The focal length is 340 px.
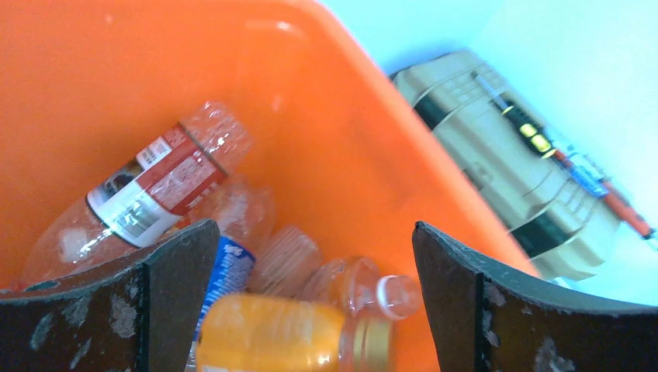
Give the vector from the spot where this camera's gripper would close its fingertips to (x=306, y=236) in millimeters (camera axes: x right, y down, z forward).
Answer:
(-15, 29, 172)

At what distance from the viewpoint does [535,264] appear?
20.95 inches

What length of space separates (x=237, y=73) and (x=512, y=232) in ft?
1.582

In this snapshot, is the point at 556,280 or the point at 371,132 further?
the point at 556,280

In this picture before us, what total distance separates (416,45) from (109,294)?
611 millimetres

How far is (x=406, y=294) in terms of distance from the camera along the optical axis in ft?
0.754

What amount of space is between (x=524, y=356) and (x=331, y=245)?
24.1cm

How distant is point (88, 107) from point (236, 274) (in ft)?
0.500

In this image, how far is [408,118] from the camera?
0.218 meters

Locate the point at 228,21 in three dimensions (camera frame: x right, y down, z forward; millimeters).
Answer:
(-71, -119, 237)

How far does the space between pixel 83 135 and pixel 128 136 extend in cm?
2.9

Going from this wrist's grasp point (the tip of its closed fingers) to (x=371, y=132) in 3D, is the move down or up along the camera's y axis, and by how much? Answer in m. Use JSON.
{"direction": "up", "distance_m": 0.057}

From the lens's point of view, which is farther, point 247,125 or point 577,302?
point 247,125

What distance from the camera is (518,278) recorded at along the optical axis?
0.085 meters

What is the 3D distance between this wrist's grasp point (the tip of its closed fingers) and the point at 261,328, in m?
0.094

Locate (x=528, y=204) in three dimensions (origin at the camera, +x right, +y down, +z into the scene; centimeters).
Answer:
(30.8, 2.5, 51.3)

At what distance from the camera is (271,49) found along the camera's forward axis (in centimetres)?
26.5

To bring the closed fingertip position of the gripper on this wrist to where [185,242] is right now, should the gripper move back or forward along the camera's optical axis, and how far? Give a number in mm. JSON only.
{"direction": "back", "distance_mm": 33}

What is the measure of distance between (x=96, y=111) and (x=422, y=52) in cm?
55.0

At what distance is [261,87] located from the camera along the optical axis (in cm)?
28.9

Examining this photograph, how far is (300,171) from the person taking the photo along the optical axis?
1.030ft

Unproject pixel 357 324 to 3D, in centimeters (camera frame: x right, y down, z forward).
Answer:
(1.9, 8.7, 21.4)

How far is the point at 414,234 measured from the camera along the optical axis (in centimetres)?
14.9

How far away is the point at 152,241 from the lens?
0.251 metres

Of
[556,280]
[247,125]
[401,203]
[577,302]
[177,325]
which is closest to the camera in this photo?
[577,302]

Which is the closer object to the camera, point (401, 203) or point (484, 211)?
point (484, 211)

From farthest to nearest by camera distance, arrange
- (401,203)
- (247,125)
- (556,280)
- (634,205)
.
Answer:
(634,205) > (556,280) > (247,125) > (401,203)
